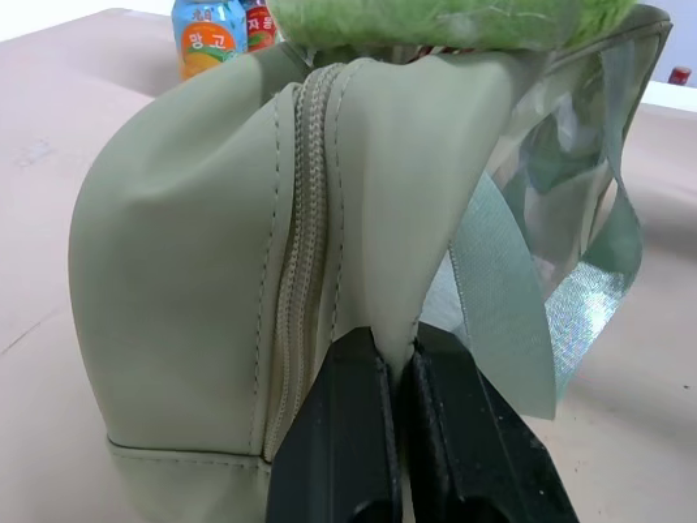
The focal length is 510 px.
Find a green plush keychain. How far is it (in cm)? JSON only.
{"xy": [482, 25], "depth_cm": 9.5}
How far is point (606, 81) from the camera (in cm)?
14.9
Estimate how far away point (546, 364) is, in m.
0.14
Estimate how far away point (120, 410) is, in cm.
12.1
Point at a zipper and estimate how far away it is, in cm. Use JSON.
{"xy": [297, 307], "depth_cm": 10.6}
